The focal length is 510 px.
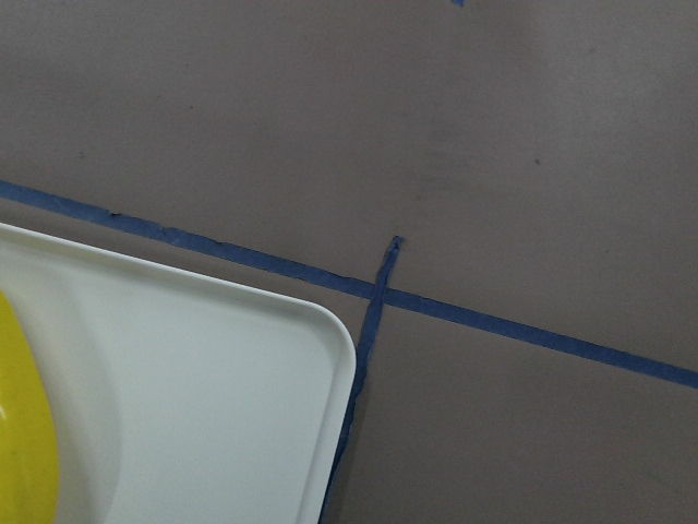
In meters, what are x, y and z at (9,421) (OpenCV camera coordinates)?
(-0.162, 0.075, 0.241)

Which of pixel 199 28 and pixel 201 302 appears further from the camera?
pixel 199 28

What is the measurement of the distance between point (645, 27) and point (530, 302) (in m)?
0.218

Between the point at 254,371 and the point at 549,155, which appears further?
the point at 549,155

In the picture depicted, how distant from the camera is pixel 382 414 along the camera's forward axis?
0.960 ft

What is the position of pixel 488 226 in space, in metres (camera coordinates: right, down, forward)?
(0.087, -0.024, 0.319)

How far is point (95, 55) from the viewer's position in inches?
12.49

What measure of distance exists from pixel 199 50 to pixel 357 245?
161 mm

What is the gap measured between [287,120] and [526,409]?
0.229m

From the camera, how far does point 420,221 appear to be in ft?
1.035

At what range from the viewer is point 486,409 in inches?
11.75

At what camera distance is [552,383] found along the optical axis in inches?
11.99

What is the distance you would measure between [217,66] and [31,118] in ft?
0.383

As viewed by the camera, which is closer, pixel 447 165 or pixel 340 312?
pixel 340 312

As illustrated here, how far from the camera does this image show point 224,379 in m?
0.287

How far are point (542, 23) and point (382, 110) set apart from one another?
0.434 feet

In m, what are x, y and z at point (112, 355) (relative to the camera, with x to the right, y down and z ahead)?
(-0.133, 0.051, 0.285)

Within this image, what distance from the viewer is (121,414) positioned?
0.280 metres

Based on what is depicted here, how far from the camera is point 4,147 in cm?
30.2

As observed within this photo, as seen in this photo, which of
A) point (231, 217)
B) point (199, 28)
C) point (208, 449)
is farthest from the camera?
point (199, 28)

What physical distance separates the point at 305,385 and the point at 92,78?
230 millimetres

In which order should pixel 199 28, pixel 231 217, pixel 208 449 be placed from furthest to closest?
1. pixel 199 28
2. pixel 231 217
3. pixel 208 449

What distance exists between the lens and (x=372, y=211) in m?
0.314
